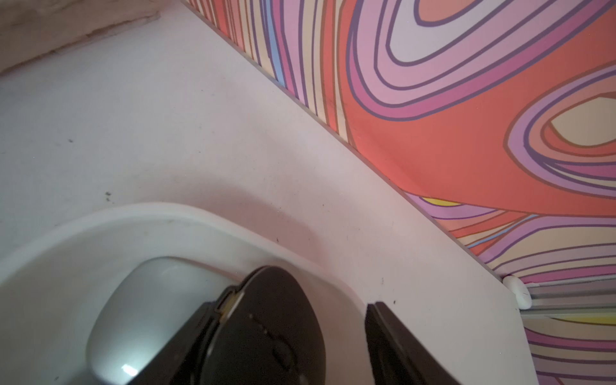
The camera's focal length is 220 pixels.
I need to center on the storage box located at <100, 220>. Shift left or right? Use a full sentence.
The storage box located at <100, 220> lies to the gripper's left.

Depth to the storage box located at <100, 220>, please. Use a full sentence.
Judging by eye, the storage box located at <100, 220> is 8.0 cm from the camera.

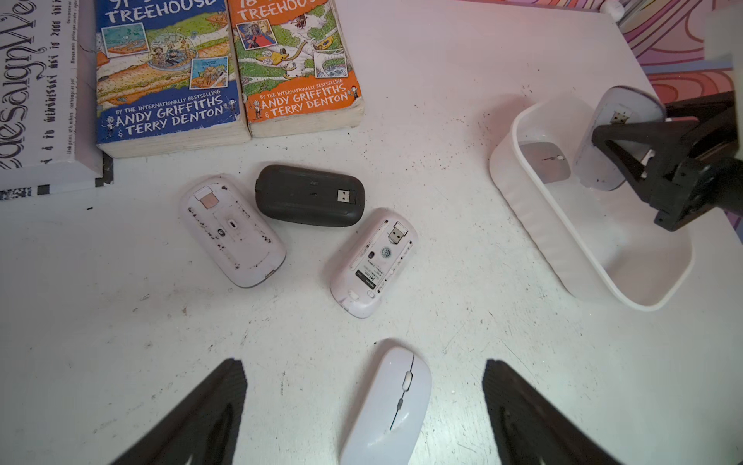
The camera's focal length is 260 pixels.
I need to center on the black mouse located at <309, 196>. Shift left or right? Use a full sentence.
The black mouse located at <309, 196> lies to the gripper's left.

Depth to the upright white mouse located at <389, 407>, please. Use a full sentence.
Judging by eye, the upright white mouse located at <389, 407> is 22.7 cm from the camera.

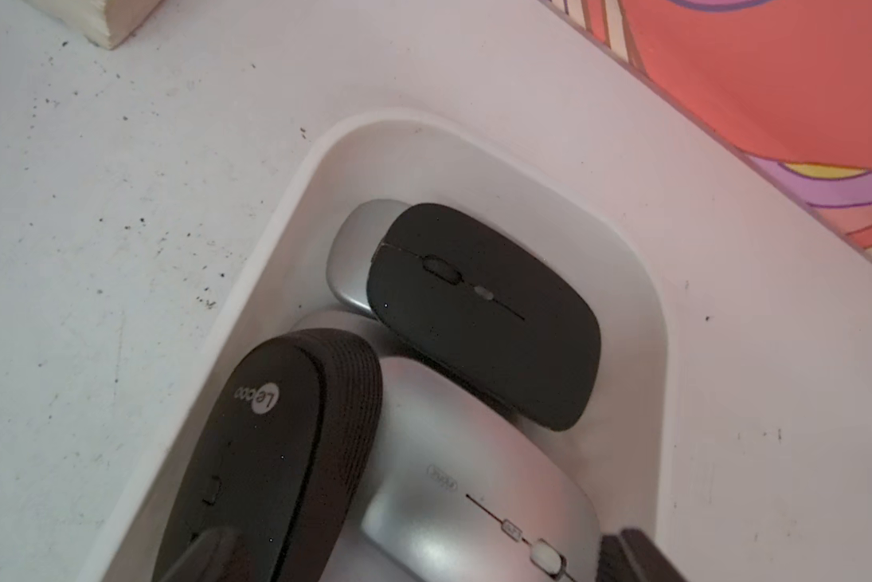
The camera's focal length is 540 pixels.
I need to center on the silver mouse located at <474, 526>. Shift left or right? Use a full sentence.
The silver mouse located at <474, 526> lies to the gripper's right.

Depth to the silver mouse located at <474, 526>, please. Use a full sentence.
Judging by eye, the silver mouse located at <474, 526> is 18.4 cm from the camera.

